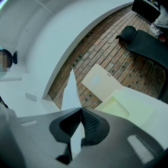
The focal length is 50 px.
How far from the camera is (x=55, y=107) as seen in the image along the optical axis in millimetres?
740

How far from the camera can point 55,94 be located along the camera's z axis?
75.4 centimetres

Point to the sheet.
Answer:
(71, 92)

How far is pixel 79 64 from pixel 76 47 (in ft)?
0.82

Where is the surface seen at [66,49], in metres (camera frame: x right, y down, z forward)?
(-0.192, -0.375, 0.457)

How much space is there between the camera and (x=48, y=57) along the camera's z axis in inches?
21.32

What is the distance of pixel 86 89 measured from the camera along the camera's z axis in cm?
58.4

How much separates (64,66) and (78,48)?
31.2 cm

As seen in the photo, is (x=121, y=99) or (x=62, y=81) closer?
(x=121, y=99)

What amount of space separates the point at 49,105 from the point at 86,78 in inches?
30.36

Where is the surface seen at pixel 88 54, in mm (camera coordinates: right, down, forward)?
(59, -348, 536)

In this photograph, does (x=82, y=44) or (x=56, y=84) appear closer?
(x=82, y=44)

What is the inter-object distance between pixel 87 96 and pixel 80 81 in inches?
7.49

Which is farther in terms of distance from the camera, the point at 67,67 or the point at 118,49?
the point at 67,67

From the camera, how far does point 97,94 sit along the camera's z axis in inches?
18.89

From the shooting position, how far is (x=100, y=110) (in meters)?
0.38

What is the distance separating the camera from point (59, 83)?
0.70m

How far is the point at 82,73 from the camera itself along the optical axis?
0.58 meters
